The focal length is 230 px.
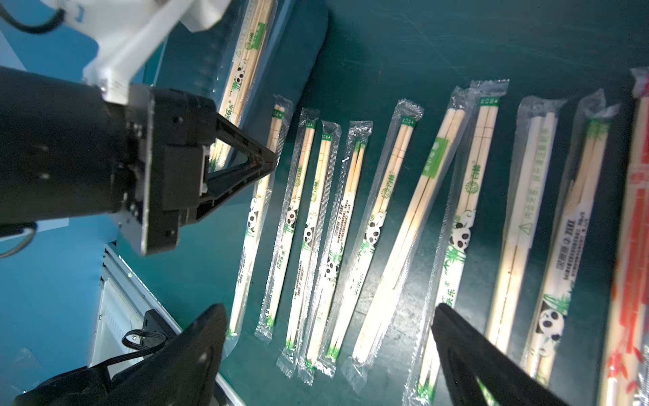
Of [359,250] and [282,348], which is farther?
[282,348]

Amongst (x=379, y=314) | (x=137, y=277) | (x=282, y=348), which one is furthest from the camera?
(x=137, y=277)

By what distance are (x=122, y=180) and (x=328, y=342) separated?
194 mm

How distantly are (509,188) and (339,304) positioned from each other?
6.02 inches

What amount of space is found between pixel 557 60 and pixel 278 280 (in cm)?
26.9

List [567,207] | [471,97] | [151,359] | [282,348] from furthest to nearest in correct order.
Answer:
1. [282,348]
2. [471,97]
3. [567,207]
4. [151,359]

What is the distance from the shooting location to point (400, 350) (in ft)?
0.581

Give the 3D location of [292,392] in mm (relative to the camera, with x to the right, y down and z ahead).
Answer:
(-31, 183, 227)

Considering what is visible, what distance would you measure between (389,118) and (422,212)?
2.98 inches

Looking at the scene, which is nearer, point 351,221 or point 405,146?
point 405,146

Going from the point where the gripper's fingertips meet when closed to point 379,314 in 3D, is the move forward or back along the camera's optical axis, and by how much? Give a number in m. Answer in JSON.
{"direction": "forward", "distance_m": 0.090}

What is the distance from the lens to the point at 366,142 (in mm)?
197

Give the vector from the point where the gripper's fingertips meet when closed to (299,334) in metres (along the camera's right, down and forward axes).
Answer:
(-0.024, 0.078, 0.129)

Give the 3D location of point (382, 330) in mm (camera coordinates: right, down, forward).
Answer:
(48, 102, 184)

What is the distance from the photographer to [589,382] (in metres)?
0.127

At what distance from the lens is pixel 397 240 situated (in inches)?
7.09

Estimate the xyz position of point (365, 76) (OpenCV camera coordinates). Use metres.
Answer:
(0.037, -0.097, 0.201)

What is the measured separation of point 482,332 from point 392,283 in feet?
0.205

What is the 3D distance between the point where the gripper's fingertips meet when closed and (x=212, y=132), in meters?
0.102

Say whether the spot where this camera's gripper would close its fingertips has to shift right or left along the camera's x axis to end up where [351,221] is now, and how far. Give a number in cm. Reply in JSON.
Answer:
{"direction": "right", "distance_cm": 2.4}

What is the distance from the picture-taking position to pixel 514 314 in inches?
5.64

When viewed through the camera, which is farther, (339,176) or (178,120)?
(339,176)

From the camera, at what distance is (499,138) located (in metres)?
0.152

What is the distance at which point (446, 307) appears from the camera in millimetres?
92

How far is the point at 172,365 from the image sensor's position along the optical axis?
0.205ft

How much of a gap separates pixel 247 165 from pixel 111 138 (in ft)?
0.271

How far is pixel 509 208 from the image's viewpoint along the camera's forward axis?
14.5cm
